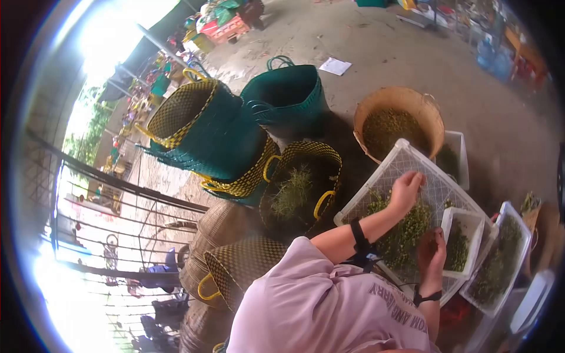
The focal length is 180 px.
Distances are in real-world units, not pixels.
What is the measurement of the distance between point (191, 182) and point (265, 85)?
2.022 meters

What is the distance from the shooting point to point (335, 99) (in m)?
1.754

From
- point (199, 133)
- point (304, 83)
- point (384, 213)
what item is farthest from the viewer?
point (304, 83)

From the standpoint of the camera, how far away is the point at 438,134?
873mm

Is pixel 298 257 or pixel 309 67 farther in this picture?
pixel 309 67

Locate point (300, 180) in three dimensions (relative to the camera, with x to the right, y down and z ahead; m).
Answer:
(0.023, -0.019, 1.191)

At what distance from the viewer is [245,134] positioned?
3.427 feet

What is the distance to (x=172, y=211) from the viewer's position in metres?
2.822

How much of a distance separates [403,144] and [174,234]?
344.7 cm

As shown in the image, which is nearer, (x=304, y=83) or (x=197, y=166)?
(x=197, y=166)

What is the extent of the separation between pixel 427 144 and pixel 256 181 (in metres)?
1.308

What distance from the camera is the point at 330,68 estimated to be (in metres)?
1.956

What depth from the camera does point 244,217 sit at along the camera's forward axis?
140.0 centimetres

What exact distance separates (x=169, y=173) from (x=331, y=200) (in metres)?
3.656

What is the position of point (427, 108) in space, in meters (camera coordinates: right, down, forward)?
(0.912, -0.529, 0.946)

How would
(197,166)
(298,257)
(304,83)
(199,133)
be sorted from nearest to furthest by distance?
(298,257) < (199,133) < (197,166) < (304,83)

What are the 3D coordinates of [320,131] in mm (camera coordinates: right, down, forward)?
(234, -523, 1750)

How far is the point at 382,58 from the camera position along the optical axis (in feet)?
5.638

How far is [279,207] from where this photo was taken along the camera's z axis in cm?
123.4

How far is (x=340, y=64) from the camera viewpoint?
1896 millimetres

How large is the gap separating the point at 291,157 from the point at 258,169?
0.385m

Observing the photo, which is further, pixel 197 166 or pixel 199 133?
pixel 197 166

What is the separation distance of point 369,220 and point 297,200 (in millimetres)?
795
